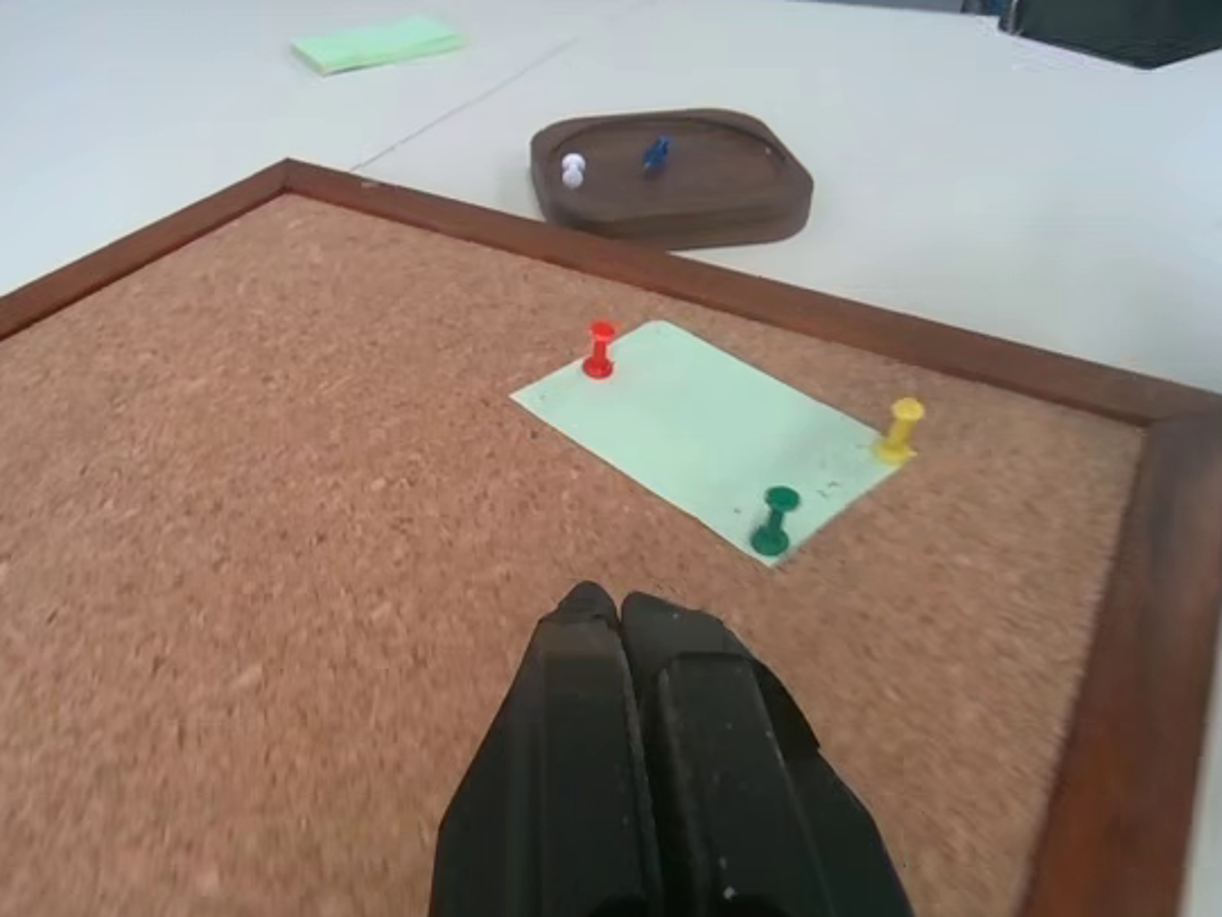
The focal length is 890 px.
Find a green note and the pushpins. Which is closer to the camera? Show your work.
Green note: at (712, 432), depth: about 19.1 cm
Pushpins: at (773, 520), depth: about 16.2 cm
Comparison: 16.2 < 19.1
Closer to the camera: pushpins
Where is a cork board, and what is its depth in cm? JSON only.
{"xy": [161, 680], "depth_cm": 14.7}
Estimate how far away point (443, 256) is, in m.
0.255
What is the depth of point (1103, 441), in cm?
18.6
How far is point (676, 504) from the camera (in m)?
0.175
